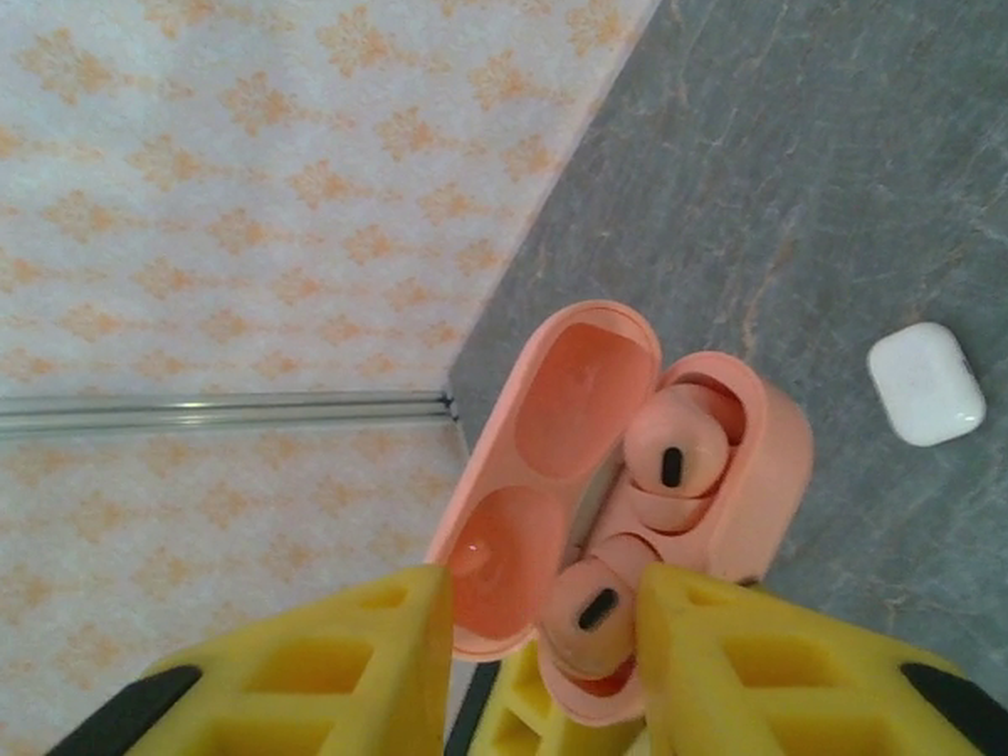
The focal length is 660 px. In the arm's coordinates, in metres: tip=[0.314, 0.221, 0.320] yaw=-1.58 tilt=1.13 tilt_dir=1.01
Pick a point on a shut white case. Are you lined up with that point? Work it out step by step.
Shut white case: pixel (926, 383)
Going straight down, the gripper lands at: (595, 585)
Offset right in the picture ≈ -0.111 m (measured in the arm's xy plane; from this camera angle, the point appears right of the landing spot)
Offset up in the picture ≈ 0.028 m
Picture right, in the arm's axes = (cos(yaw), sin(yaw)) = (cos(-1.58), sin(-1.58)) = (-0.009, -1.000)
Picture up, in the arm's axes = (-sin(yaw), cos(yaw)) = (1.000, -0.009)
Move = offset right × picture right + offset up × picture up = -0.111 × (-0.009, -1.000) + 0.028 × (1.000, -0.009) = (0.029, 0.111) m
Target = tip + move = (0.314, 0.221) + (0.029, 0.111) = (0.343, 0.332) m
Length of the move = √(0.029² + 0.111²) = 0.115 m
Lined up (within 0.02 m)? 0.115 ≥ 0.02, so no
